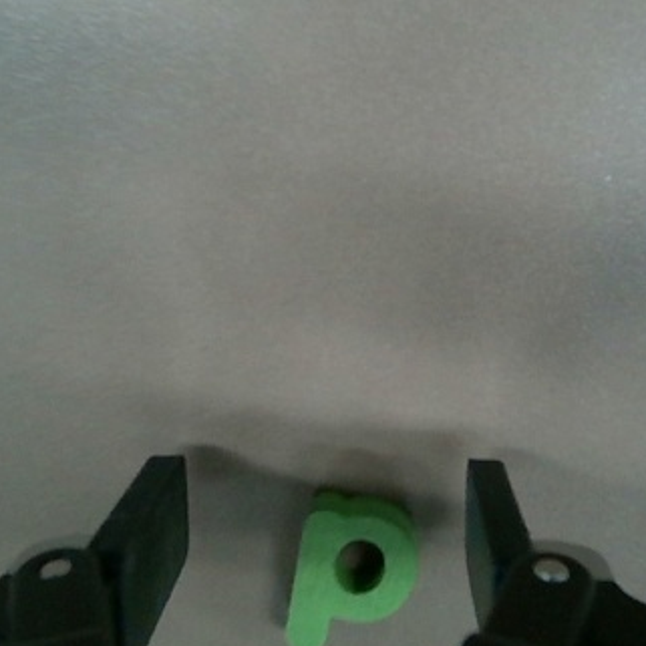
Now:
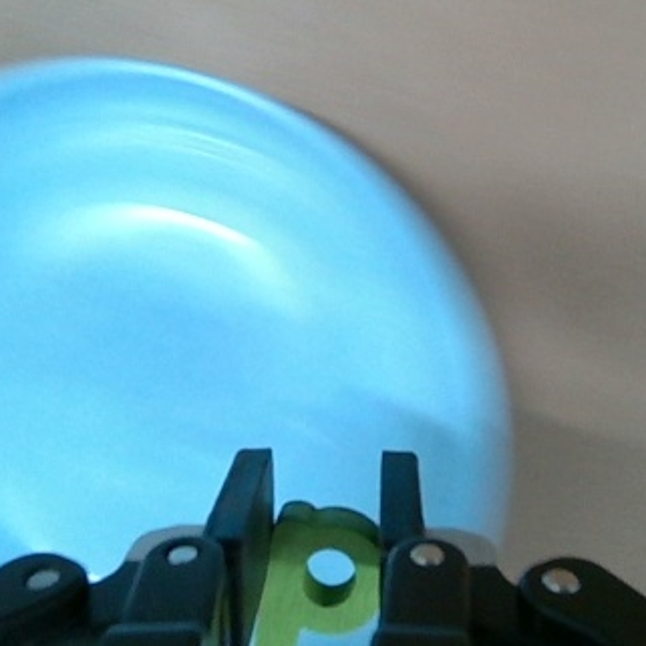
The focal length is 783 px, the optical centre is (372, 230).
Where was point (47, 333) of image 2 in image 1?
out of view
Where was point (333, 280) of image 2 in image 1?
out of view
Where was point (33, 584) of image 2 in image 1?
on the gripper
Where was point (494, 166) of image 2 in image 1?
out of view
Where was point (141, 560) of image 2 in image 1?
on the gripper
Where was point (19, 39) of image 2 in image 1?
out of view
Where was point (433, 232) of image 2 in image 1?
out of view
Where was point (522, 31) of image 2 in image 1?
out of view
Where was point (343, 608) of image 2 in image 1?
moved
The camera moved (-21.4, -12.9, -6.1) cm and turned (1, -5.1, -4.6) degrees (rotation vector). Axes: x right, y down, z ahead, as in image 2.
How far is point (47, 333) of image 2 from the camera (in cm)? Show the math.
In image 1: out of view, so can't triangulate
Depth by eye ≈ 21.9 cm
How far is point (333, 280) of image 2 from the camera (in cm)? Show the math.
In image 1: out of view, so can't triangulate
Depth by eye ≈ 20.8 cm
